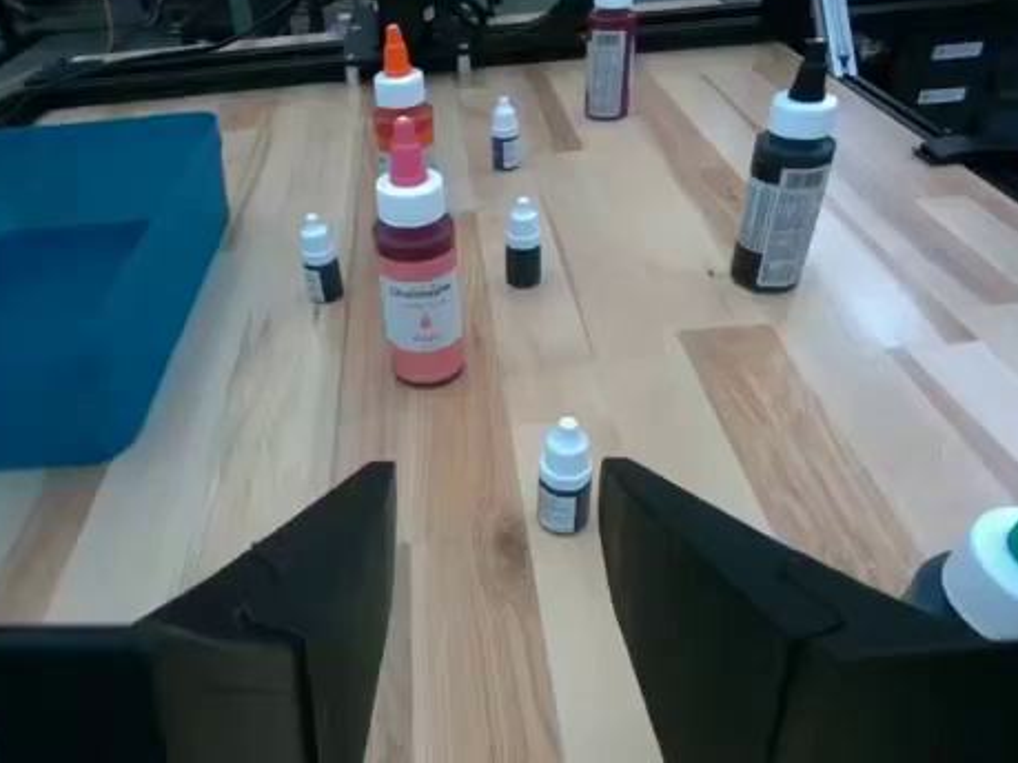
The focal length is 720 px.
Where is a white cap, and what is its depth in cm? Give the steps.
Position in the image: (568, 442)
Edges: (565, 418), (565, 491)
Apparent size = 491 − 418 = 73 px
Real size ≈ 2.6 cm
Depth = focal length × real size / apparent size = 720 × 2.6 / 73 = 25.6 cm
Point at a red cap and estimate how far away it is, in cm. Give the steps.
Position in the image: (404, 167)
Edges: (406, 118), (406, 185)
Apparent size = 185 − 118 = 67 px
Real size ≈ 2.5 cm
Depth = focal length × real size / apparent size = 720 × 2.5 / 67 = 26.9 cm
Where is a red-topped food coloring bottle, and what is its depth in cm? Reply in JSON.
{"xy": [415, 231], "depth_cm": 28.9}
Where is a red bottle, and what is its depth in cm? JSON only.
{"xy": [613, 18], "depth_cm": 53.1}
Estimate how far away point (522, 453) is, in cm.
30.4
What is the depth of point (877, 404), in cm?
30.8
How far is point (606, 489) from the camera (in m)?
0.10
